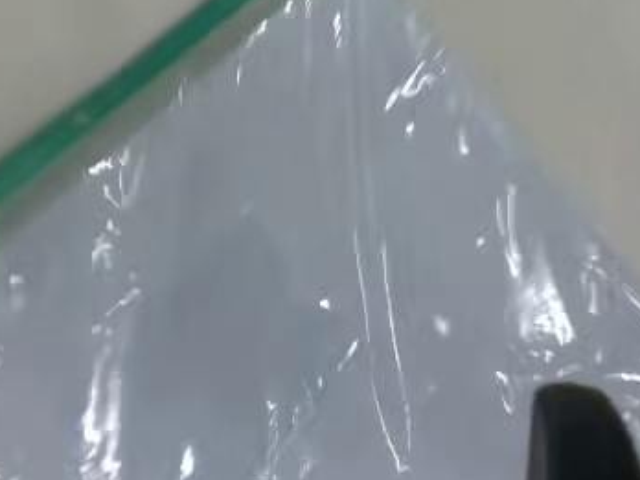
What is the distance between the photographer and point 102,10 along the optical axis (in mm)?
354

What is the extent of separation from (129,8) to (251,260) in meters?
0.091

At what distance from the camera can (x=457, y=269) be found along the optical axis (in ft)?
1.327

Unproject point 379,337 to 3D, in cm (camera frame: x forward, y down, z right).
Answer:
(39.0, 3.4, 2.1)

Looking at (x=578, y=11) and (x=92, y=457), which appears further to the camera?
(x=578, y=11)

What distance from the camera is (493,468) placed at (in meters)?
0.397

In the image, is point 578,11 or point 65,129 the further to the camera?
point 578,11

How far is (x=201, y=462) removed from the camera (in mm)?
355

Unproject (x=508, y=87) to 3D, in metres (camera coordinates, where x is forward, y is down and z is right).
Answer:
(0.429, -0.059, 0.072)

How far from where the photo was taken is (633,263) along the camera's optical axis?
0.442m

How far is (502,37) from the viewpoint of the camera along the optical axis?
1.415 ft

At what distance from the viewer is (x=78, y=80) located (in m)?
0.346

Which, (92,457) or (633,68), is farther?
(633,68)

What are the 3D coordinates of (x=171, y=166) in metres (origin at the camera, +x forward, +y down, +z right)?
(0.371, -0.024, -0.049)

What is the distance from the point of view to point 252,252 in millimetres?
378

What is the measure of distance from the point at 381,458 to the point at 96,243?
119 mm

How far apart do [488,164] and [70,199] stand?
0.154m

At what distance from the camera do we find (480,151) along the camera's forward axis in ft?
1.355

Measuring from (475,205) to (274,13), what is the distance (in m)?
0.100

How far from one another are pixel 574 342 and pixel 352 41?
0.460 feet

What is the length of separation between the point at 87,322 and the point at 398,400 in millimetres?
110
